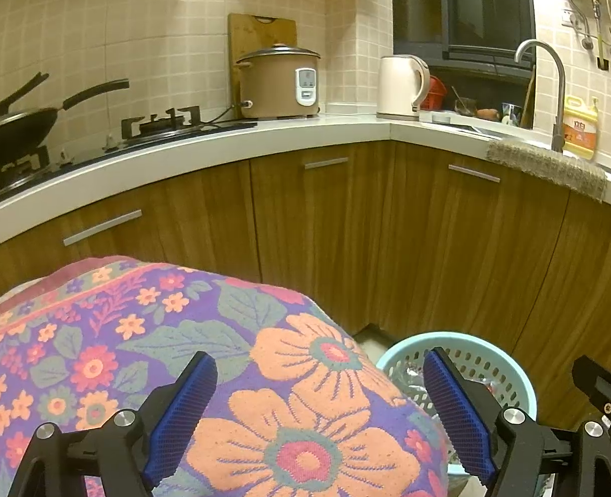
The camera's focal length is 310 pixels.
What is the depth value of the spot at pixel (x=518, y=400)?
~35.8 cm
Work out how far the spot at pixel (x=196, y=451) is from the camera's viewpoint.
~14.2 cm
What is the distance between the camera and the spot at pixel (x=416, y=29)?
~119.3 cm
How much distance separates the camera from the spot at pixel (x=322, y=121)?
~74.2 cm
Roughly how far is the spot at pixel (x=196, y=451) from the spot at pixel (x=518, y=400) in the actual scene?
~47.2 cm
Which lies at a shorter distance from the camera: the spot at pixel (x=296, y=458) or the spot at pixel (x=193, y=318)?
the spot at pixel (x=296, y=458)
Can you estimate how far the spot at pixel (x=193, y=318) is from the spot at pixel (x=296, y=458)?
~15.0 cm
